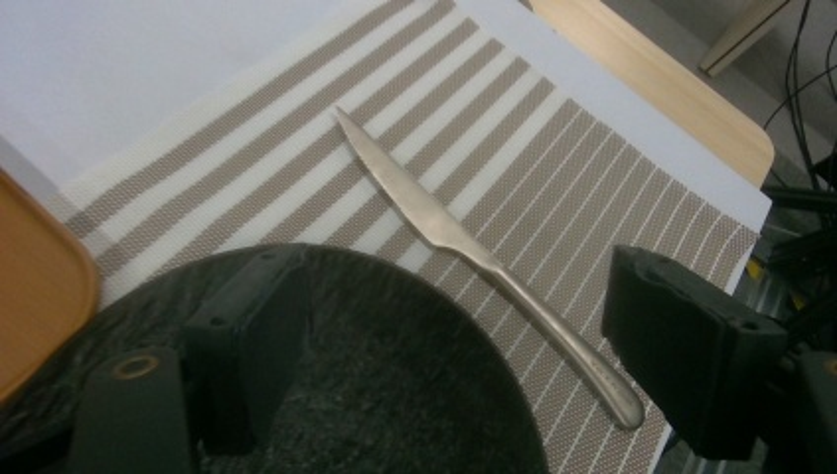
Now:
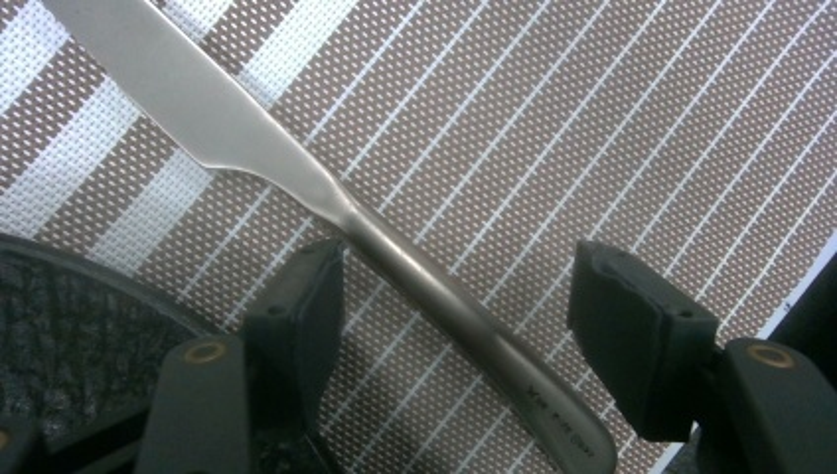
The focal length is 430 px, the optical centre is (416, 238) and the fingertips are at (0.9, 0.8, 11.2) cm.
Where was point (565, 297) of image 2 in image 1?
[602, 312]
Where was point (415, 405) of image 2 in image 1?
[528, 381]
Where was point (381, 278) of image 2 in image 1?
[510, 305]
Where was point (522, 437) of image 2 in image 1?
[590, 399]
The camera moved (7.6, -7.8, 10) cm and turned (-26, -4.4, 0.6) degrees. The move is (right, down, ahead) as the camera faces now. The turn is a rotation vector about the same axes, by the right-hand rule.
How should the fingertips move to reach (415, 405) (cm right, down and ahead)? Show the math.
In image 1: (528, 381)
Lens distortion: small
With the camera's turn undone = (528, 381) rotated by (26, 4.4, -0.6) degrees = (559, 180)
Disparity in y = 180 - 405 = -225 px
Pixels from centre = 180 - 238 = -58 px
Depth = (focal length * move down - pixels from centre * move ahead) / disparity = (430 * (-7.8) - (-58) * 10) / (-225) = (-3354 - (-580)) / (-225) = -2774 / (-225) = 12.3 cm
Right of the camera = (x - centre x) * depth / focal length = (415 - 416) * 12.3 / 430 = 0.0 cm
Down from the camera = (y - centre y) * depth / focal length = (405 - 238) * 12.3 / 430 = 4.8 cm
From the fingertips = (right, down, depth) - fingertips = (0.0, 4.8, 12.3) - (0.9, 0.8, 11.2) = (-0.9, 4.0, 1.1) cm
Between the fingers? no
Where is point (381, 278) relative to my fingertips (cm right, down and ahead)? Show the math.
In image 1: (510, 305)
Lens distortion: small
With the camera's turn undone = (510, 305) rotated by (26, 4.4, -0.6) degrees = (549, 103)
Disparity in y = 103 - 278 = -175 px
Pixels from centre = 103 - 238 = -135 px
Depth = (focal length * move down - pixels from centre * move ahead) / disparity = (430 * (-7.8) - (-135) * 10) / (-175) = (-3354 - (-1350)) / (-175) = -2004 / (-175) = 11.5 cm
Right of the camera = (x - centre x) * depth / focal length = (381 - 416) * 11.5 / 430 = -0.9 cm
Down from the camera = (y - centre y) * depth / focal length = (278 - 238) * 11.5 / 430 = 1.1 cm
From the fingertips = (right, down, depth) - fingertips = (-0.9, 1.1, 11.5) - (0.9, 0.8, 11.2) = (-1.8, 0.3, 0.3) cm
Between the fingers? yes
